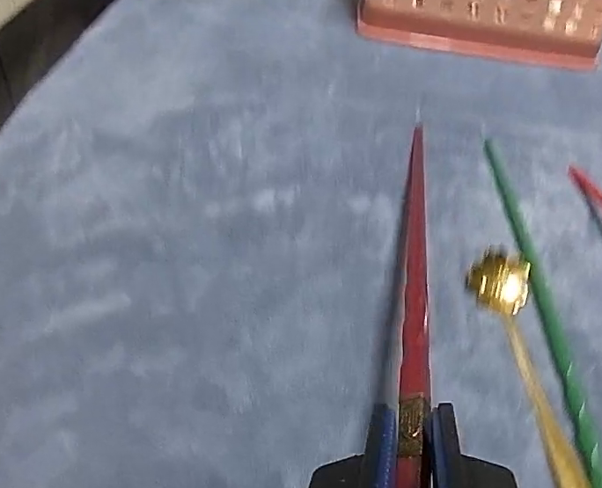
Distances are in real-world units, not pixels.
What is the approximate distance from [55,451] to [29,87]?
357 millimetres

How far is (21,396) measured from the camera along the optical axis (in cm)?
19.7

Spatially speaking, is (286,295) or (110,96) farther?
(110,96)

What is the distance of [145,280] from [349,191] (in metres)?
0.106

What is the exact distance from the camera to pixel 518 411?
0.625ft

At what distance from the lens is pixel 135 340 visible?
0.212 m

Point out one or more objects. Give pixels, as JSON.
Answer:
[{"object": "dark red chopstick", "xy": [414, 280]}]

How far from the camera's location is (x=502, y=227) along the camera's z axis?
0.250 meters

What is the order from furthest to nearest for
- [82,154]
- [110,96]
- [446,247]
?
[110,96], [82,154], [446,247]

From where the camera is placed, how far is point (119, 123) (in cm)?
30.1

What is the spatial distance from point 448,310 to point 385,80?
6.69 inches

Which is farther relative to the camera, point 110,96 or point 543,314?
point 110,96

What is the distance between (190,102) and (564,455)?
0.884 feet

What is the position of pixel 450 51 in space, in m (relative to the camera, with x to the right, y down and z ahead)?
(0.100, -0.137, 0.353)

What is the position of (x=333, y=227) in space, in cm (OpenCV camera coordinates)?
(1.5, -0.8, 25.0)

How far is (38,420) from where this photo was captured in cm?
19.1

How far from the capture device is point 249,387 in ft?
0.657

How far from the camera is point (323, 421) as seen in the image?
191 millimetres
